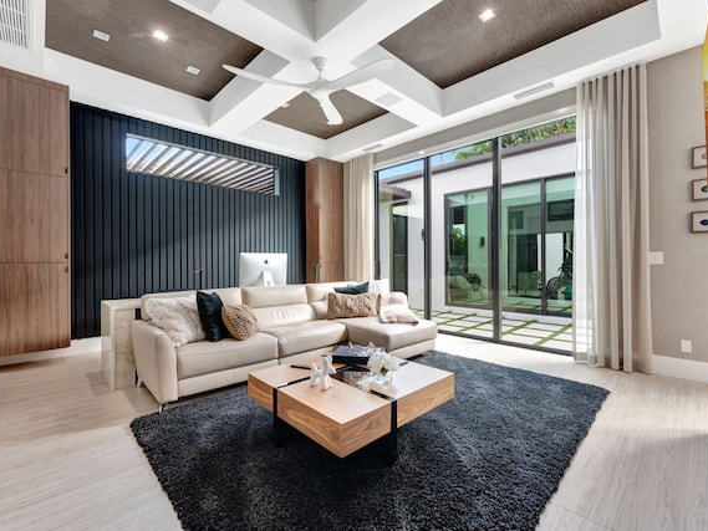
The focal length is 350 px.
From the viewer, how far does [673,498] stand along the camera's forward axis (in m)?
1.49

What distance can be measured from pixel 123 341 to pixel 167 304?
0.53m

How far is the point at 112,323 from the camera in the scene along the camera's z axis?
2931 millimetres

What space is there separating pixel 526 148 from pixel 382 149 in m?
2.31

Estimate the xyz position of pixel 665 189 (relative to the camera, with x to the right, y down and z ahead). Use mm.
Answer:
(2843, -692, 3084)

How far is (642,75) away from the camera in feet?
10.3

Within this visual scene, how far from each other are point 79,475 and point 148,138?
13.4ft

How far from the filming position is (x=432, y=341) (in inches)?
152

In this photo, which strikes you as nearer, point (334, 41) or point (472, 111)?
point (334, 41)

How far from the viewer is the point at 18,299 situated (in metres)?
3.49

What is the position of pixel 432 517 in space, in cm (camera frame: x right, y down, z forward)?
(32, 101, 139)

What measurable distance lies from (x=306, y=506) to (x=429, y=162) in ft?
15.8

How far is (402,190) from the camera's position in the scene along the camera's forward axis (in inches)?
229

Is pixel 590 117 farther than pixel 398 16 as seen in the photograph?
Yes

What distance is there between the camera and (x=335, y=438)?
5.05ft

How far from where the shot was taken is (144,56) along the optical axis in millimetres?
3717

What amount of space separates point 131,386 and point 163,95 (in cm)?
340

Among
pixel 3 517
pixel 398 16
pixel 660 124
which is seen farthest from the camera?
pixel 660 124

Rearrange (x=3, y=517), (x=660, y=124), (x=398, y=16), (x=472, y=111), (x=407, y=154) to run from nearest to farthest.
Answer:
1. (x=3, y=517)
2. (x=398, y=16)
3. (x=660, y=124)
4. (x=472, y=111)
5. (x=407, y=154)

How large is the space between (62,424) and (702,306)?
499 centimetres

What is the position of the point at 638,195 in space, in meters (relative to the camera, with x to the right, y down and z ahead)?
(2.67, -0.65, 3.17)

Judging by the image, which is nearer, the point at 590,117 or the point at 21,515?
the point at 21,515

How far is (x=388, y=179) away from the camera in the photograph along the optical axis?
19.7ft
